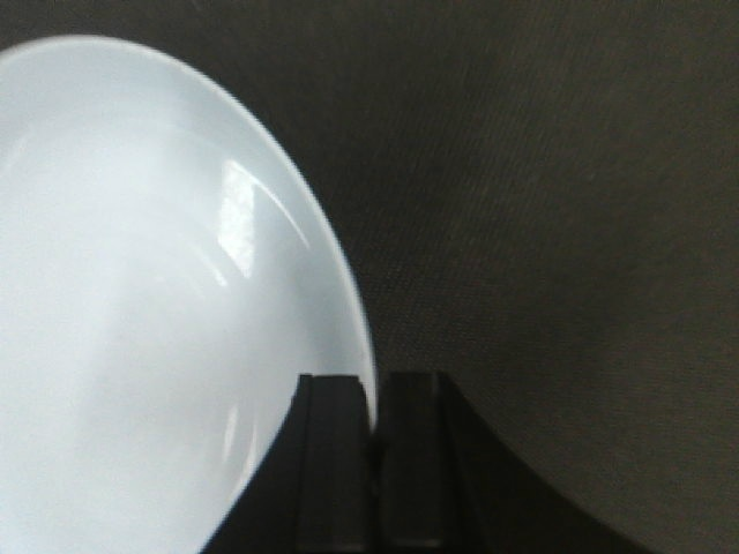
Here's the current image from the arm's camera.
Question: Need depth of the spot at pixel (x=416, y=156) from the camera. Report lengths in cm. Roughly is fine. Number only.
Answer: 22

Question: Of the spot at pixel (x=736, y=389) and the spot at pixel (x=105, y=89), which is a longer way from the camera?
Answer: spot at pixel (x=736, y=389)

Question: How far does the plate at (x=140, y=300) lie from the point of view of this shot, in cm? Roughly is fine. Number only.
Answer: 16

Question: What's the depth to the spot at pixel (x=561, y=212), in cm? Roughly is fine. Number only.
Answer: 22

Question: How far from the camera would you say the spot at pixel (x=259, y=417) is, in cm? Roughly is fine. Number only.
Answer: 15

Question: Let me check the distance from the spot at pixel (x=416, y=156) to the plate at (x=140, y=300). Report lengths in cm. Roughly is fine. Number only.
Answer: 11

